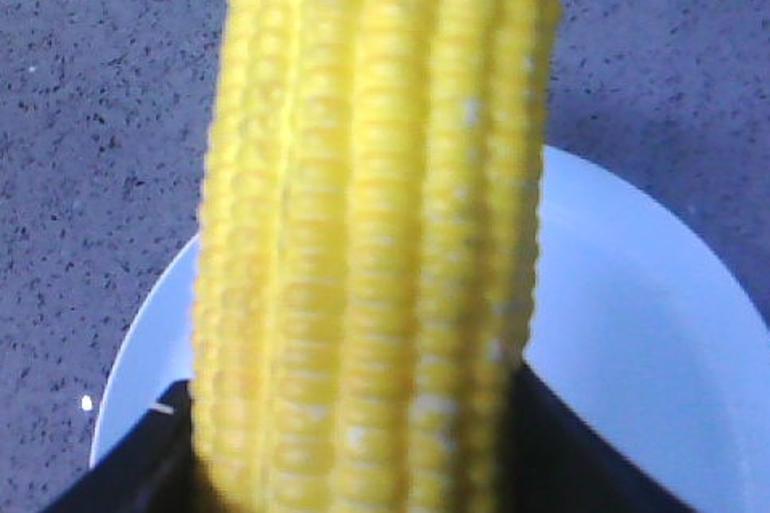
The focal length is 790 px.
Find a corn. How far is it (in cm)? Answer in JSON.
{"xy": [364, 291], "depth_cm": 8.6}
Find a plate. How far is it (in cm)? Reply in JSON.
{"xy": [650, 340], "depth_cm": 21.6}
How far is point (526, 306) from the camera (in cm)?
9.6
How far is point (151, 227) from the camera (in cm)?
27.6
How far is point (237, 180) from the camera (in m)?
0.093
